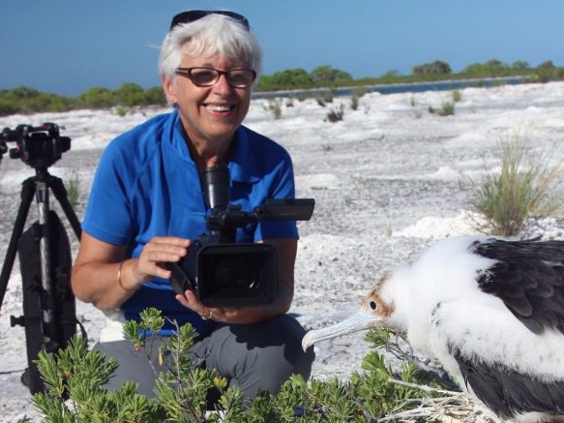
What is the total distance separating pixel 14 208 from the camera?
714 centimetres

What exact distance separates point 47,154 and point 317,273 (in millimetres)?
1954

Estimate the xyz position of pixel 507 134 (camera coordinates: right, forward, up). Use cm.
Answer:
(281, 977, 96)

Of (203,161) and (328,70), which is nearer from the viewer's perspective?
(203,161)

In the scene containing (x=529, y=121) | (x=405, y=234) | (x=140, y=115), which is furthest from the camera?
(x=140, y=115)

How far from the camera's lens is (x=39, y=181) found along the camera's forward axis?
3060 mm

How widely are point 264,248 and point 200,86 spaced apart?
2.01ft

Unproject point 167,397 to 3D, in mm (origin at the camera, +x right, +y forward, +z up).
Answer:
(-244, 1673, -396)

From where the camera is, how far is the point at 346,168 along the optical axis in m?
8.62

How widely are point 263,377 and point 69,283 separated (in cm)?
110

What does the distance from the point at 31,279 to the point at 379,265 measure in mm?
2158

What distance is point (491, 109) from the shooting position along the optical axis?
15.9 m

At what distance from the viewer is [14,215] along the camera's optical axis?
679cm

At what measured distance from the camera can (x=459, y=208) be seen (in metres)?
5.95

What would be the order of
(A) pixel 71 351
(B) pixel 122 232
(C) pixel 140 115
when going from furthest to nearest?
1. (C) pixel 140 115
2. (B) pixel 122 232
3. (A) pixel 71 351

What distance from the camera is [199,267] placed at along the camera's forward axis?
188 cm

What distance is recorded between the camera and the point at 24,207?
307 centimetres

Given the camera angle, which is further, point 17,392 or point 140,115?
point 140,115

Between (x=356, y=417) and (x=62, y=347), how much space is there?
153 centimetres

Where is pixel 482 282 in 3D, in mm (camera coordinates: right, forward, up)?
(444, 1737, -157)

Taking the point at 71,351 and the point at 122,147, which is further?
the point at 122,147

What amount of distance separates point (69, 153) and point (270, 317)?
1019cm

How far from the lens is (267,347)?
2316 millimetres
